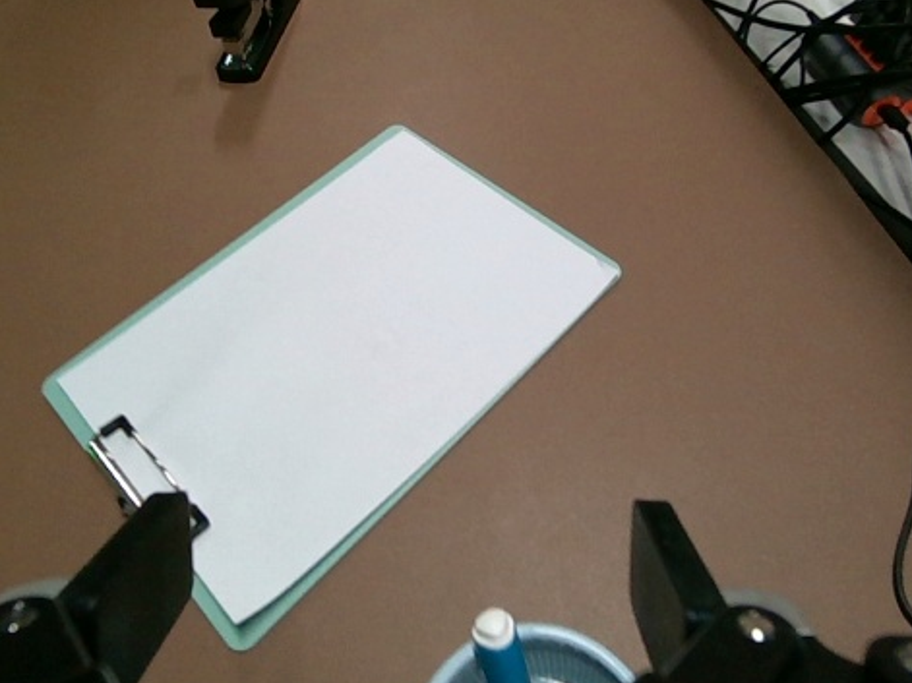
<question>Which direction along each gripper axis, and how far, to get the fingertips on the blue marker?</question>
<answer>0.021 m right, 0.085 m down, 0.081 m forward</answer>
